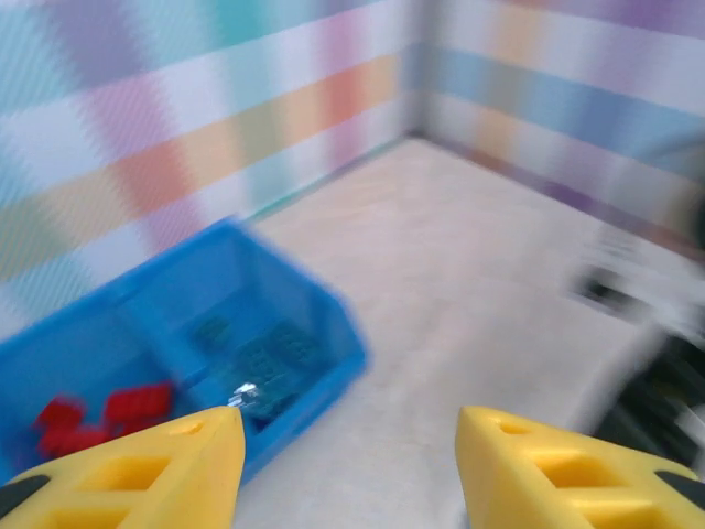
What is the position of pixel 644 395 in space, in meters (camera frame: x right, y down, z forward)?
(0.173, 0.075, 0.247)

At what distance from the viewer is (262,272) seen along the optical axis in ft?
1.73

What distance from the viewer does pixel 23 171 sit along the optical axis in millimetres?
473

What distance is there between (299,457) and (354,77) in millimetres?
622

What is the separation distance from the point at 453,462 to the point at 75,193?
52.9cm

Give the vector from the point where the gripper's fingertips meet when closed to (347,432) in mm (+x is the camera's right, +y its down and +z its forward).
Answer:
(1, 139, 358)

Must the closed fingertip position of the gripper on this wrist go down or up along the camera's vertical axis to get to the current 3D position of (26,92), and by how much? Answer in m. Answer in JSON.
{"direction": "up", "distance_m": 0.215}

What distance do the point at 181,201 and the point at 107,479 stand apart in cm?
61.4

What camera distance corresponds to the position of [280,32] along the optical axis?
0.61 m

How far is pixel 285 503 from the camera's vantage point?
40.3 cm

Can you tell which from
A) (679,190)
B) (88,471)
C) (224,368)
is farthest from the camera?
(679,190)

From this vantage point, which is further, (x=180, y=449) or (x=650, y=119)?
(x=650, y=119)

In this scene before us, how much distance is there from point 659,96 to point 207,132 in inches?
25.42

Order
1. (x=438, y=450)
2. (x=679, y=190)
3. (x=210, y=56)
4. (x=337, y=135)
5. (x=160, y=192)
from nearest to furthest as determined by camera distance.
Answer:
(x=438, y=450) < (x=210, y=56) < (x=160, y=192) < (x=679, y=190) < (x=337, y=135)

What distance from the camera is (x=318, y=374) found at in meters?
0.50

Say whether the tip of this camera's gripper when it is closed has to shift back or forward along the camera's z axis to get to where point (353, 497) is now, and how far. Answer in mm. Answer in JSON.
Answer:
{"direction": "forward", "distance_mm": 311}

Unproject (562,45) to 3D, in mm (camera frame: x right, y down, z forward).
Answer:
(340, -346, 673)

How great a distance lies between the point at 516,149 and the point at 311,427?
646mm

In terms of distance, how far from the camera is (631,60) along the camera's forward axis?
0.61m

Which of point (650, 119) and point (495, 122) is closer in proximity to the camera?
point (650, 119)

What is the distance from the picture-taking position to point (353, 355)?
1.473 ft

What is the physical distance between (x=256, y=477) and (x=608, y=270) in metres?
0.36

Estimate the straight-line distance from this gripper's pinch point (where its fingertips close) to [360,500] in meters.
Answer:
0.36

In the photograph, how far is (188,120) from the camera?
581 millimetres

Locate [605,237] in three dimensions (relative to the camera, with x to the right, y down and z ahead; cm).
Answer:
(39.6, -4.4, 65.7)

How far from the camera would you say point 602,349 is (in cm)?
51.2

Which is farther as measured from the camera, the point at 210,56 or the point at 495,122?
the point at 495,122
